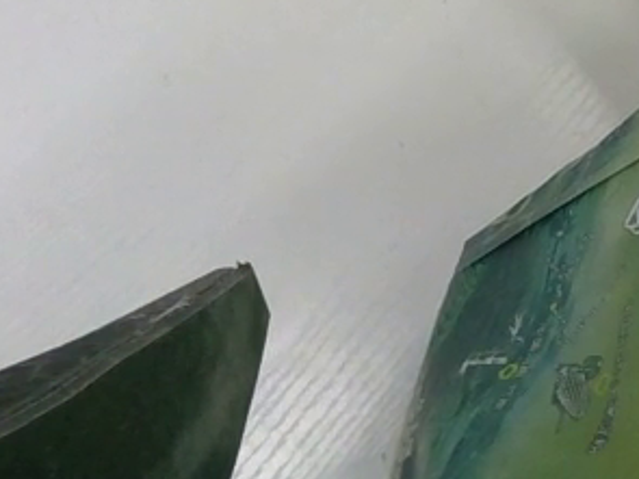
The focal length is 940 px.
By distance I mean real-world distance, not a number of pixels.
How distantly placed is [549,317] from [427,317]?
0.438ft

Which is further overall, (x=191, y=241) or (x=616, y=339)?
(x=191, y=241)

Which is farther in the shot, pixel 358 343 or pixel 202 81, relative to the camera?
pixel 202 81

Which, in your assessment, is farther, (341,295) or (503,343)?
(341,295)

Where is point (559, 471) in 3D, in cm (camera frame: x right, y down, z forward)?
(4.8, 4.7, 18.8)

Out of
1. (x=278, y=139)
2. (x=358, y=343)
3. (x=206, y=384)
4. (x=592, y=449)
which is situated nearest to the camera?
(x=206, y=384)

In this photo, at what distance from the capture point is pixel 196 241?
0.374 m

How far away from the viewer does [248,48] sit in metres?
0.397

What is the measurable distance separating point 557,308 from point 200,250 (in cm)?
17.5

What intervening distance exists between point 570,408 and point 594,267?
41mm

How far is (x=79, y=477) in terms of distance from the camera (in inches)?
4.07

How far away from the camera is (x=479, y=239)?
0.307 metres

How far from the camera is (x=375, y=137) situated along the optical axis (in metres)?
0.385

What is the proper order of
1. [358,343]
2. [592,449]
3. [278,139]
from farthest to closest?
[278,139] → [358,343] → [592,449]

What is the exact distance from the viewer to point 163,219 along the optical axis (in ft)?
1.235

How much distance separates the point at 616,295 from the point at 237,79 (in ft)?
0.738

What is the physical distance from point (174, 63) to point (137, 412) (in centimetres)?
29.7

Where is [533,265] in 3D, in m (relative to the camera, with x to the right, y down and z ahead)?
(0.059, 0.008, 0.258)

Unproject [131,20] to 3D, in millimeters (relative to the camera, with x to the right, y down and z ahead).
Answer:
(-73, -88, 400)

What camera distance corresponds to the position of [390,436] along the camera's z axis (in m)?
0.352

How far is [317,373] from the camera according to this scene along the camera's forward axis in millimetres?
359

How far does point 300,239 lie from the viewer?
14.69 inches

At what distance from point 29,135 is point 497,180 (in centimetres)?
17.8
